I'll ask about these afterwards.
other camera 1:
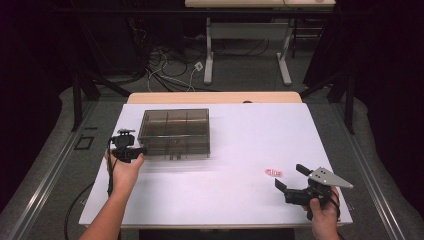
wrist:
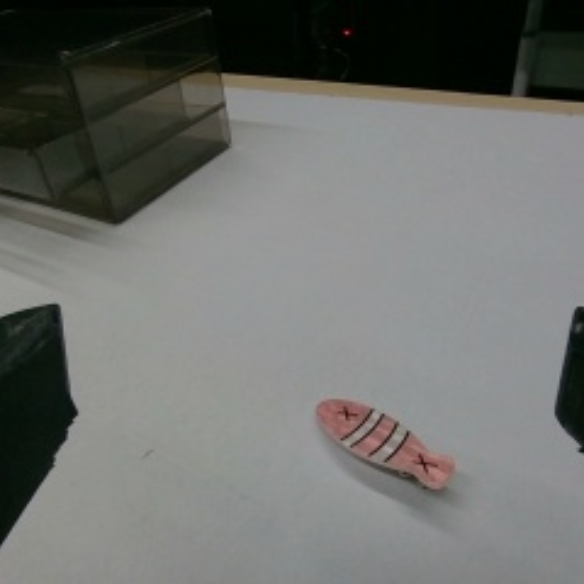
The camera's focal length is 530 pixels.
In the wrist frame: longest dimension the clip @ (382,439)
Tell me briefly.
Estimated 5.3 cm.
